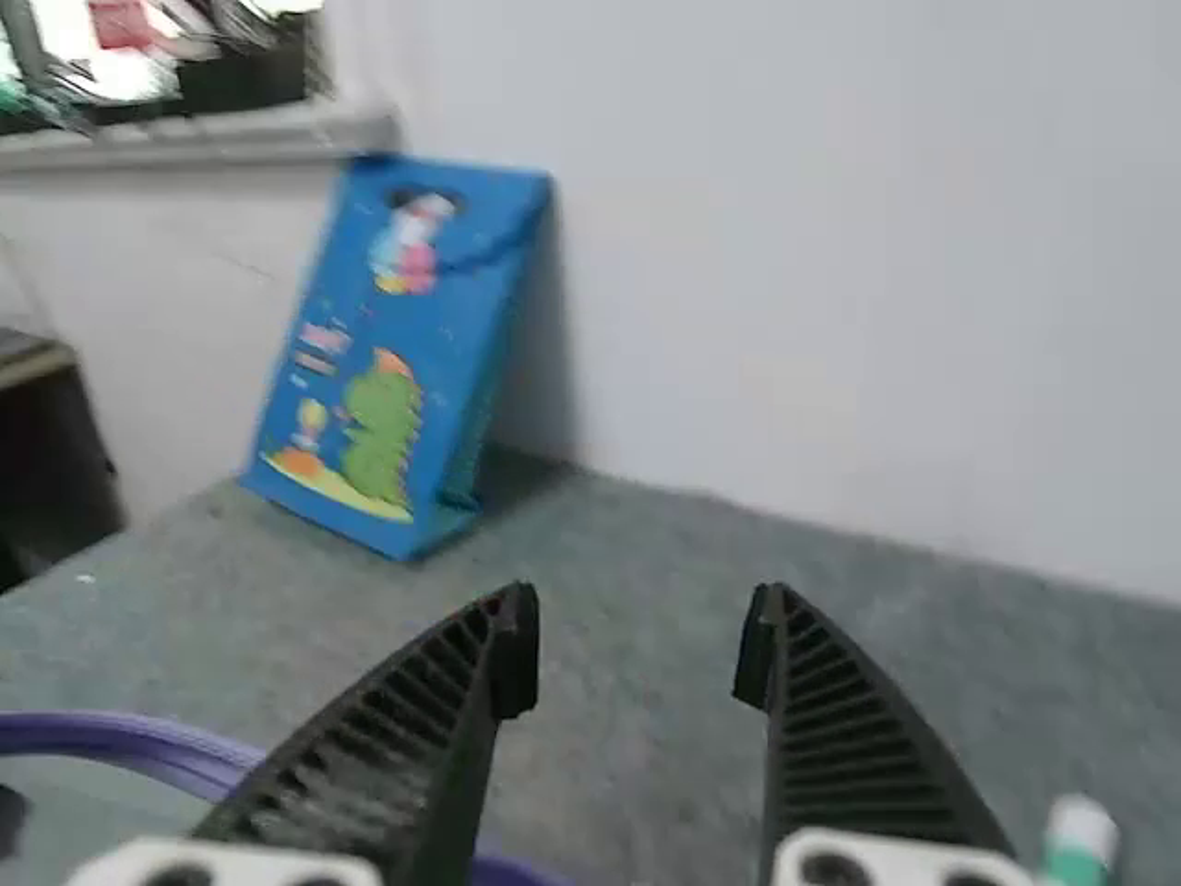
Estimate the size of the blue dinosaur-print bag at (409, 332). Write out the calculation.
Physical size ~ 26.2 cm
Edge pixels: (346, 537), (461, 165)
Size in pixels = sqrt((461 - 346)**2 + (537 - 165)**2) = 389 px
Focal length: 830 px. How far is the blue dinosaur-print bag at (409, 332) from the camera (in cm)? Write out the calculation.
Distance from the camera = focal length * physical size / size in pixels = 830 * 26.2 / 389 = 55.9 cm
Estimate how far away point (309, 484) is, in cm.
58.7
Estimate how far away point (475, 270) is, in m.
0.538
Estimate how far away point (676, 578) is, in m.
0.485
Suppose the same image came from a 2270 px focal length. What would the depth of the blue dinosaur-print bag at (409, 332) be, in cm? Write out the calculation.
Distance from the camera = focal length * physical size / size in pixels = 2270 * 26.2 / 389 = 152.9 cm
